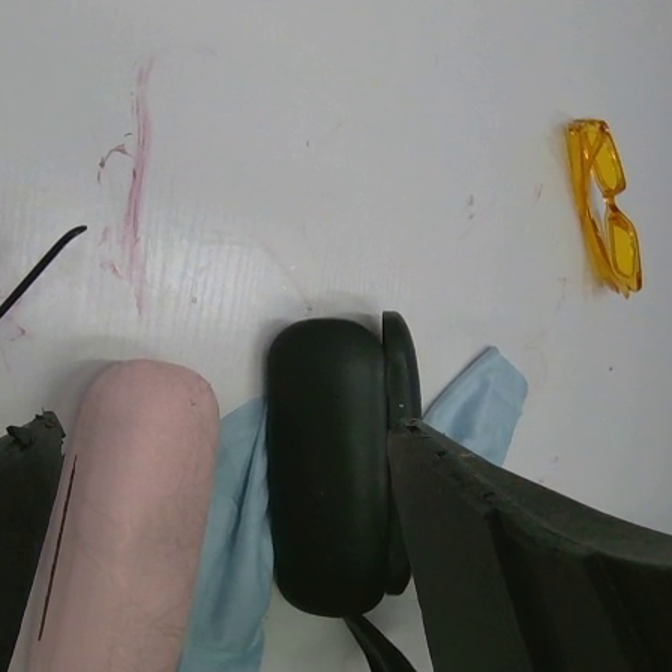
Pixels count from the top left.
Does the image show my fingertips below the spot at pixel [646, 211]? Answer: Yes.
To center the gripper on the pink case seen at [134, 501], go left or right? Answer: Left.
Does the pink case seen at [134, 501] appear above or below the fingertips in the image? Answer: Below.
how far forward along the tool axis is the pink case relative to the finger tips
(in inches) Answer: 1.0 in.
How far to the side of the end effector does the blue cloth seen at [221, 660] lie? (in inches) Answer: 0.4 in to the left.
